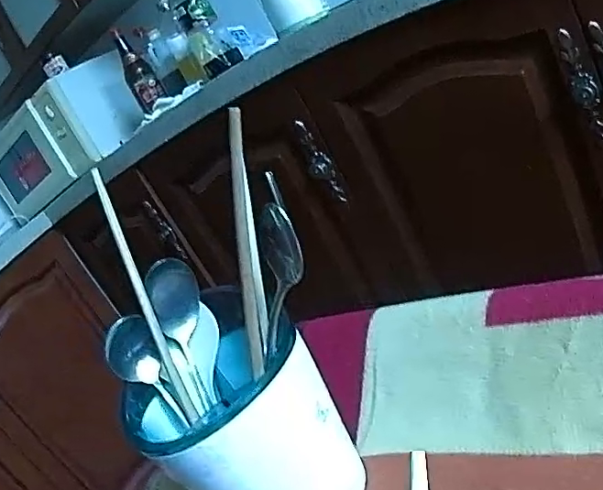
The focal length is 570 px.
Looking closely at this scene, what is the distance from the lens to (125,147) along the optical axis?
1.037 meters

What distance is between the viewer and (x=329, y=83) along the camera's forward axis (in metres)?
0.781

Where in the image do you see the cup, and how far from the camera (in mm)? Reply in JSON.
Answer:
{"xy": [266, 471], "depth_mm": 287}

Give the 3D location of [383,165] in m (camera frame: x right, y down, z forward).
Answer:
(0.113, -0.117, 0.811)

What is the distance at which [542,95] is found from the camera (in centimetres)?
63.8

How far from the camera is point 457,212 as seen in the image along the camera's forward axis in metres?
0.786

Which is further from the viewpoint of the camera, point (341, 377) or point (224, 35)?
point (224, 35)

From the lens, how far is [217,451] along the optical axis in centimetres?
27.4

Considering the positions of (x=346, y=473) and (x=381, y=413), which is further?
(x=381, y=413)

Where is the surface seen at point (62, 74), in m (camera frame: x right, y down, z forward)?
(-0.642, -0.494, 1.391)

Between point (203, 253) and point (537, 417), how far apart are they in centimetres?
87.7

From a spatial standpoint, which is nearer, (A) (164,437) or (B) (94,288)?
(A) (164,437)

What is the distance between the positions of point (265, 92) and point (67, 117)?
2.613ft

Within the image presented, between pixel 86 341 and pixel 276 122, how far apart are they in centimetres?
77.0

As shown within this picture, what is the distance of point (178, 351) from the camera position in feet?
1.180

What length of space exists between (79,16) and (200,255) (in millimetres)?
791

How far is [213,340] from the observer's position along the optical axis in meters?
0.367

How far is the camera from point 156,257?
1185mm
